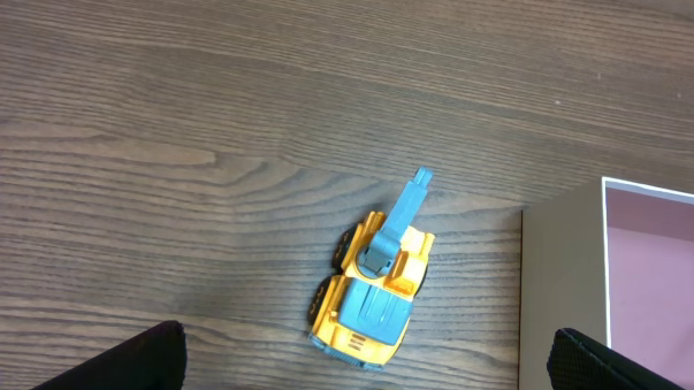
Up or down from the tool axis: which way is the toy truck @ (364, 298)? Down.
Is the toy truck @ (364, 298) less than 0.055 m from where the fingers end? No.
